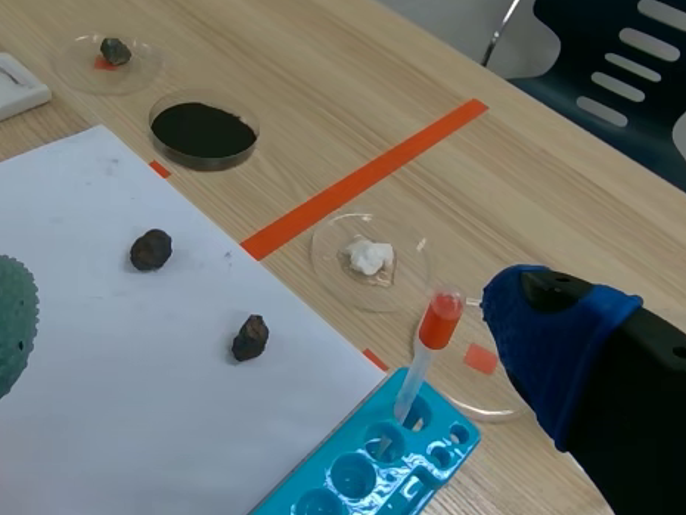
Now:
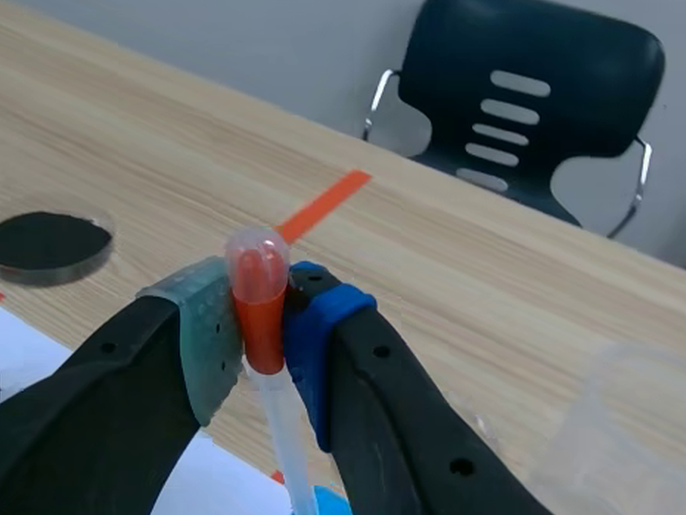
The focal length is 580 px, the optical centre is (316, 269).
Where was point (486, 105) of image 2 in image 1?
[624, 34]
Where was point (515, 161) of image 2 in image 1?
[641, 98]
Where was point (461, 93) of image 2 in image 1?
[600, 18]
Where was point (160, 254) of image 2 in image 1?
[293, 156]
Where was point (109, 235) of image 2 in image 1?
[254, 133]
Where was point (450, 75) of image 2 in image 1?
out of view
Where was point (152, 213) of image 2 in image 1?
[289, 117]
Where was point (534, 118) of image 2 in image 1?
[674, 55]
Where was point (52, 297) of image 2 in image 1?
[207, 181]
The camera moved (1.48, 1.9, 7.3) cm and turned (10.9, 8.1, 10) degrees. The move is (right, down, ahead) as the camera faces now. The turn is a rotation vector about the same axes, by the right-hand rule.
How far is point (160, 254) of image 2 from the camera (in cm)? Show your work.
Match in image 1: (293, 156)
Lens distortion: small
Without the rotation = (293, 156) rotated by (-10.9, -8.1, -10) degrees = (201, 279)
Disparity in x = 201 - 160 = 41 px
Pixels from centre = 201 - 316 = -115 px
Depth = (focal length × move right - pixels from centre × move ahead) / disparity = (580 × 1.48 - (-115) × 7.3) / 41 = (858.4 - (-839.5)) / 41 = 1697.9 / 41 = 41.4 cm
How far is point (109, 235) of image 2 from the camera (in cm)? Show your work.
Match in image 1: (254, 133)
Lens distortion: small
Without the rotation = (254, 133) rotated by (-10.9, -8.1, -10) degrees = (159, 263)
Disparity in x = 159 - 109 = 50 px
Pixels from centre = 159 - 316 = -157 px
Depth = (focal length × move right - pixels from centre × move ahead) / disparity = (580 × 1.48 - (-157) × 7.3) / 50 = (858.4 - (-1146.1)) / 50 = 2004.5 / 50 = 40.1 cm
